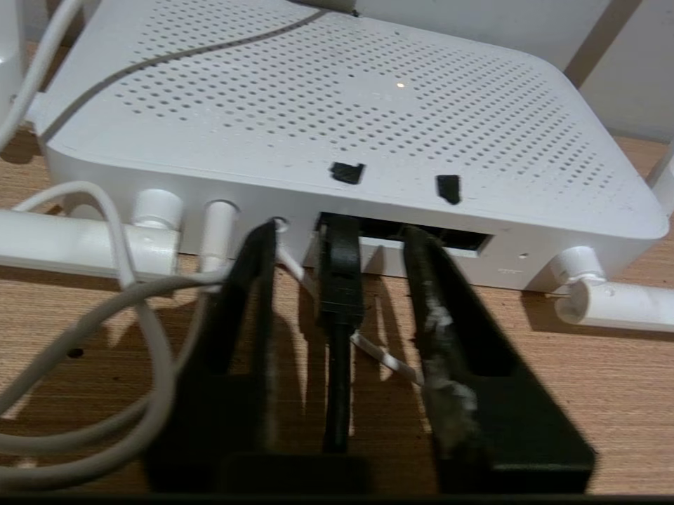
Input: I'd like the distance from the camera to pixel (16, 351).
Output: Roughly 107 millimeters.
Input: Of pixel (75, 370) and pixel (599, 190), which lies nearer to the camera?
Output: Pixel (75, 370).
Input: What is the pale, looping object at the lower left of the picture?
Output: It is a light-coloured cable.
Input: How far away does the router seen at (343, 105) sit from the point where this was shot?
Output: Roughly 149 millimeters.
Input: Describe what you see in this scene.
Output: A white router with a pattern of small holes on top sits on a wood-look surface, with white antennas and several cables around its back edge. Two dark gripper fingers reach in from the bottom, on either side of a black cable connector at the router's ports.
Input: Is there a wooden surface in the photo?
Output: Yes, there is a surface with a wood grain look.
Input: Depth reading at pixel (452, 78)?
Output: Roughly 181 millimeters.
